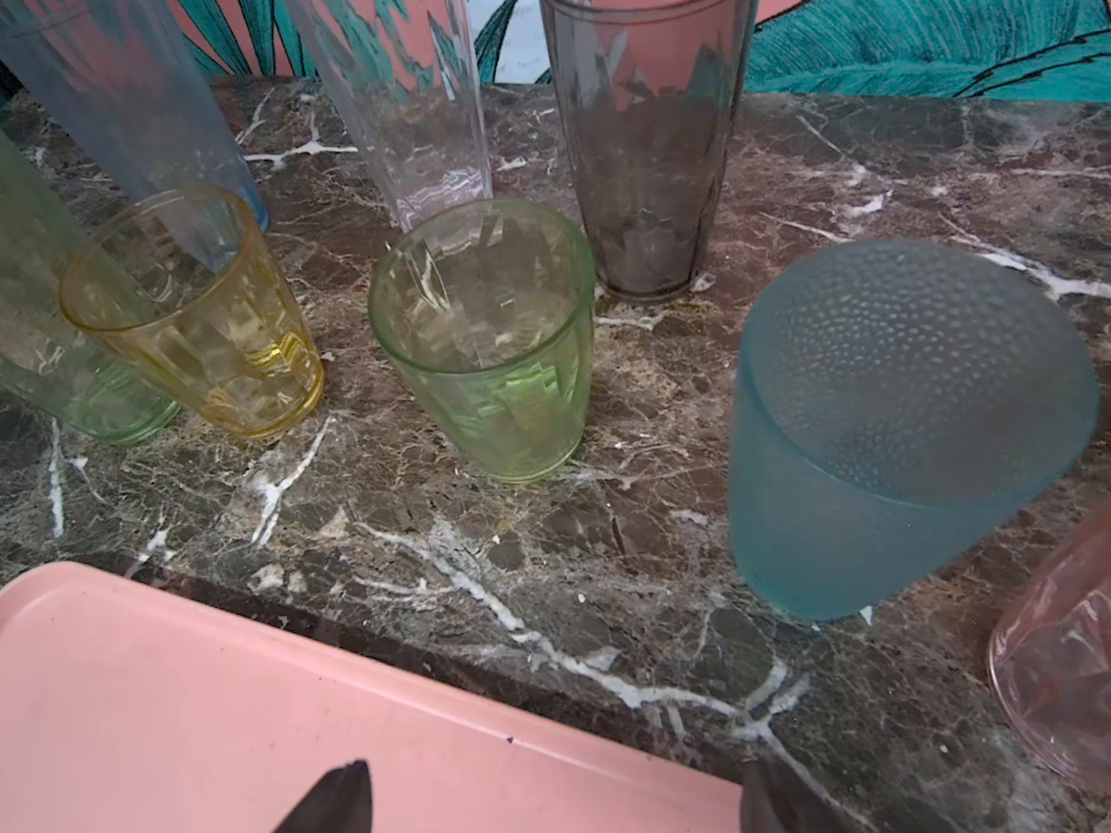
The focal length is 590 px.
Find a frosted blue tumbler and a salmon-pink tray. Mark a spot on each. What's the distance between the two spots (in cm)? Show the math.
Frosted blue tumbler: at (906, 327), depth ≈ 18.3 cm
Salmon-pink tray: at (117, 733), depth ≈ 24.3 cm
Difference in the image plane ≈ 32.2 cm
Depth difference = 24.3 - 18.3 = 6.0 cm
Total distance = sqrt(difference in the image plane^2 + depth difference^2) = sqrt(32.2^2 + 6.0^2) = 32.8 cm
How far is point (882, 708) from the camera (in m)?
0.212
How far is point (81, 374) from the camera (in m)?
0.281
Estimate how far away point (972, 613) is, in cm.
22.3
